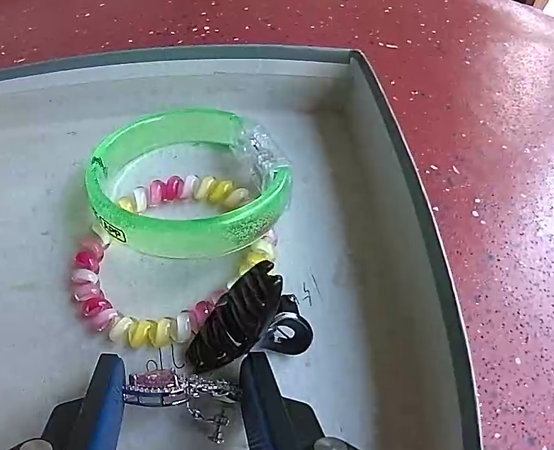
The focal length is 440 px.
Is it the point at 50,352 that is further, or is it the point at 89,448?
the point at 50,352

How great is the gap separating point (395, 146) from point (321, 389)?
0.283 ft

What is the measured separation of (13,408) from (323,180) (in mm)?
143

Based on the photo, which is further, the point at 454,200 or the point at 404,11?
the point at 404,11

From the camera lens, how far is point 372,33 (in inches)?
10.31

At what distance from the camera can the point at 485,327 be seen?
0.152 metres

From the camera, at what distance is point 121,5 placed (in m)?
0.268

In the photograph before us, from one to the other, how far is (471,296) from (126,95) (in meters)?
0.168

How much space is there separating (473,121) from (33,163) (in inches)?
8.81

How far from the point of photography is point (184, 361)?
0.128 m

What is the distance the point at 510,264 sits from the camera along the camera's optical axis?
169 mm

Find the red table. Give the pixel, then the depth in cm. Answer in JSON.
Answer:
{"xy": [547, 199], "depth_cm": 19.5}

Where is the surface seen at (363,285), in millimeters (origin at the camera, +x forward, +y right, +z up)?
(152, 31, -21)

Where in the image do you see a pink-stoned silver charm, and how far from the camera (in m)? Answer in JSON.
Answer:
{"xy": [171, 386], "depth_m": 0.120}

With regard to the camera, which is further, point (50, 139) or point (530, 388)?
point (50, 139)

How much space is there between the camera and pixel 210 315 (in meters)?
0.126

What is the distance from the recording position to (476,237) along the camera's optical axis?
0.574ft

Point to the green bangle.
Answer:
(188, 199)

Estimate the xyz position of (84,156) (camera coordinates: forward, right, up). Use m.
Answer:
(0.175, -0.082, 0.031)

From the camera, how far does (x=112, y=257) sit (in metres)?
0.146
